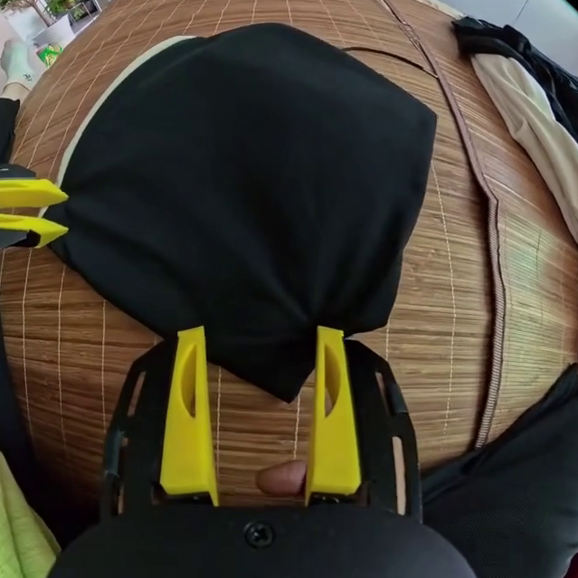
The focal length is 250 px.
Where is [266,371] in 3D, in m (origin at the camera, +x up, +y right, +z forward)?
(-0.062, -0.017, 0.186)

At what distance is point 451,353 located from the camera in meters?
0.203

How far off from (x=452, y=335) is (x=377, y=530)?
215 mm

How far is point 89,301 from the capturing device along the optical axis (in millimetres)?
193

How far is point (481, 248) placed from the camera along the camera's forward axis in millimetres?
223

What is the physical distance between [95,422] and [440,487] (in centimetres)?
35.1

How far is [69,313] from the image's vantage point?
18.9 centimetres

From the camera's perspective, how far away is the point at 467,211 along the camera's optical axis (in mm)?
229

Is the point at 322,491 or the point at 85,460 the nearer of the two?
the point at 322,491

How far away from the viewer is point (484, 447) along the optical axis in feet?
0.600

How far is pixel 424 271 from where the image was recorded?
0.213 m

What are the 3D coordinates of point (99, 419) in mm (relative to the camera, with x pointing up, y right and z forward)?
(-115, -181, 174)

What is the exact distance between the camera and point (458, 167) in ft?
0.780

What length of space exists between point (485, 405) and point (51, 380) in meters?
0.453

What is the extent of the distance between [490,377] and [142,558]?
0.294 meters

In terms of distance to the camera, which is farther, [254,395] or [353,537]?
[254,395]

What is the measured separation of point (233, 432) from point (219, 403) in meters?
0.028

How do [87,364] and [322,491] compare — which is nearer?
[322,491]

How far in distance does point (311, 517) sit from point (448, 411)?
22.1 cm

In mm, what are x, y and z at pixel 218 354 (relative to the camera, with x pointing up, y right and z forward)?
(-49, -55, 186)

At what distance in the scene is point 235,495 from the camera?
0.167 m
